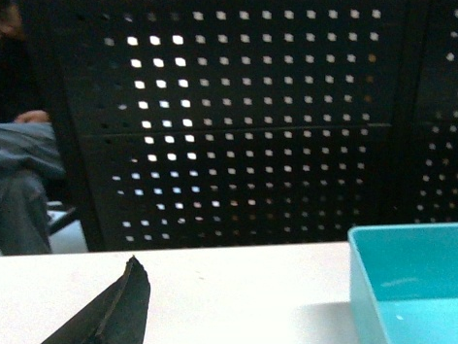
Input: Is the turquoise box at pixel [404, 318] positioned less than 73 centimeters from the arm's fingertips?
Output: Yes
